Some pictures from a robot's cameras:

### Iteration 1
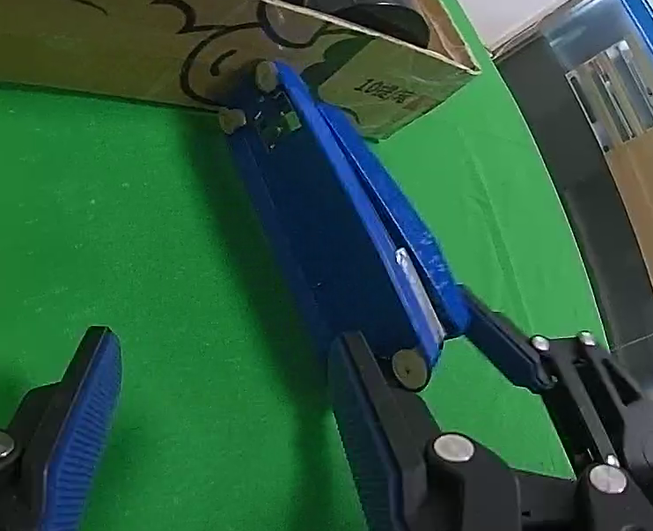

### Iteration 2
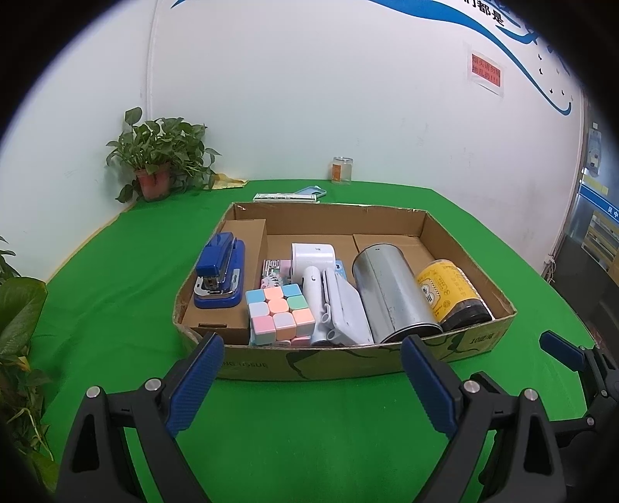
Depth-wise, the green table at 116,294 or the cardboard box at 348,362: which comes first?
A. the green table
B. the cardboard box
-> B.
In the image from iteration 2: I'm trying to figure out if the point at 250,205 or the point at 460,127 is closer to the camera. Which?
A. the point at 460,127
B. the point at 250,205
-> B.
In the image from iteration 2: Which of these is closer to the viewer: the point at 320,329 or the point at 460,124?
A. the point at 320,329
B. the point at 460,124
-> A.
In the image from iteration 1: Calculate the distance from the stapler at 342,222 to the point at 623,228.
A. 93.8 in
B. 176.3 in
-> A.
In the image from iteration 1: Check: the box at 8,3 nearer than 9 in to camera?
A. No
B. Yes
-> B.
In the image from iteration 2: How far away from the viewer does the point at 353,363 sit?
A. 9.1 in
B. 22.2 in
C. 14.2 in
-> A.
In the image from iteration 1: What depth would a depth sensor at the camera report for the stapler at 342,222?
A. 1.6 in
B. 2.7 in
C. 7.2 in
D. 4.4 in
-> C.
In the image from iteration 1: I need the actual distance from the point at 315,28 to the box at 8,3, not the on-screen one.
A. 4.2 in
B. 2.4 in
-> A.
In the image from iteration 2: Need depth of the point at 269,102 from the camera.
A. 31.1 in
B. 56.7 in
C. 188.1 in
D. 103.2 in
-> A.
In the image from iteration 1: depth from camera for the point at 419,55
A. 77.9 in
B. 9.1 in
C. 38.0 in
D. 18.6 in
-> B.
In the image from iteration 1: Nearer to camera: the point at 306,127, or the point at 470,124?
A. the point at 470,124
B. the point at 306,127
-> B.
